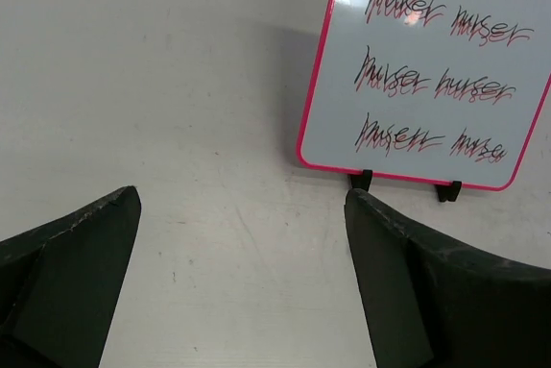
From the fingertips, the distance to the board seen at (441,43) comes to 16.6 in.
